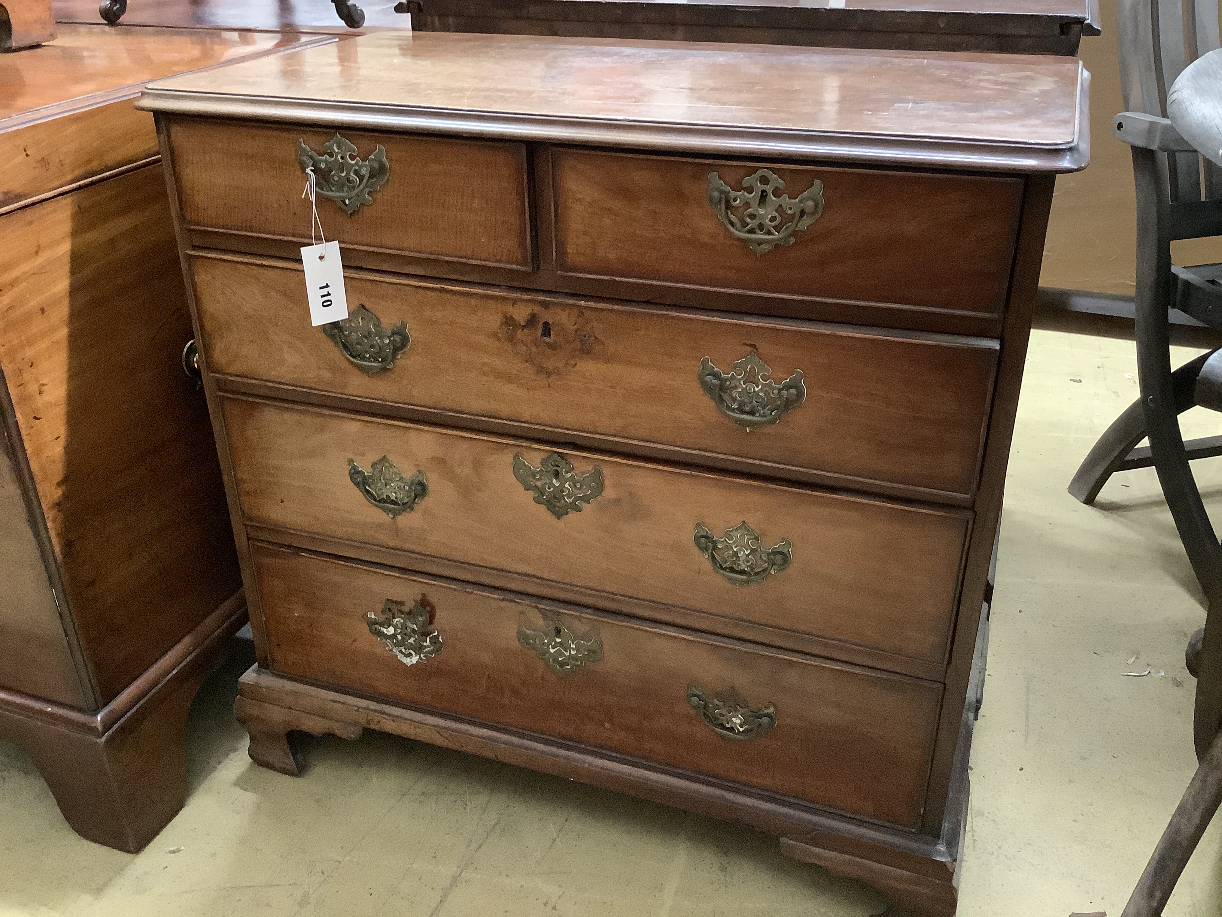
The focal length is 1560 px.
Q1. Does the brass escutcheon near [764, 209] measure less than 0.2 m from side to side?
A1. yes

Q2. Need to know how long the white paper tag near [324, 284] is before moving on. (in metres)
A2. 0.07 m

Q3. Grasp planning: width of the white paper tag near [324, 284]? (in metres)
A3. 0.03 m

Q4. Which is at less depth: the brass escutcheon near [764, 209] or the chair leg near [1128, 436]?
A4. the brass escutcheon

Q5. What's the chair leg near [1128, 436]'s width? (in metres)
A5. 0.05 m

